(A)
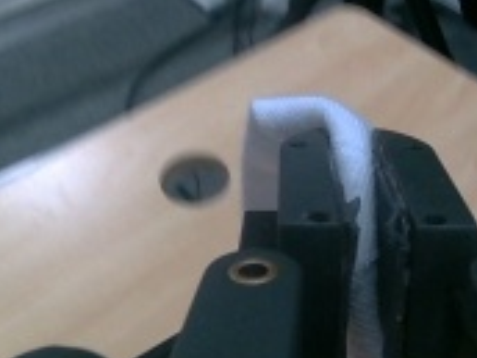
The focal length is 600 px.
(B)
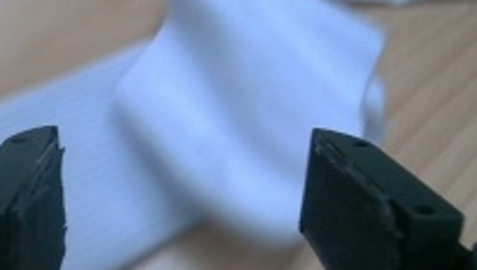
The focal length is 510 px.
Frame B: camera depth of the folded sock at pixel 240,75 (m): 0.170
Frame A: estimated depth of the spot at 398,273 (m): 0.085
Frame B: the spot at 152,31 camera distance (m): 0.199
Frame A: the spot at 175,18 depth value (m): 1.630
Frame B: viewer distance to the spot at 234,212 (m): 0.152
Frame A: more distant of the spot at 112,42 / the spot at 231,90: spot at 112,42
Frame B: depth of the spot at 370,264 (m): 0.088
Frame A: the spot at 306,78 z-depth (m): 0.500
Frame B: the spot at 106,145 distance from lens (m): 0.159
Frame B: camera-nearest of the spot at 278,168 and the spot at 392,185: spot at 392,185
